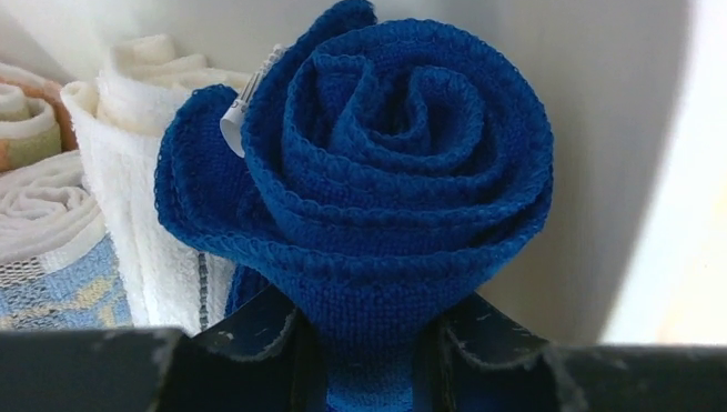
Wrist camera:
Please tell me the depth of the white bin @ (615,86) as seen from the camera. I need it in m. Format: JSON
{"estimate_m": 0.132}
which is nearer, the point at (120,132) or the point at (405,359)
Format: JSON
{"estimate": "point at (405,359)"}
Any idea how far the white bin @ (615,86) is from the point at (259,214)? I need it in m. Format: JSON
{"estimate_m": 0.104}
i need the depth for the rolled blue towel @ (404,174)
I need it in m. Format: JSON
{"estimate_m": 0.088}
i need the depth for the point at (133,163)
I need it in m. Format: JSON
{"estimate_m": 0.121}
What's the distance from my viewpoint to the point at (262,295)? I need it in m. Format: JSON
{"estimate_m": 0.097}
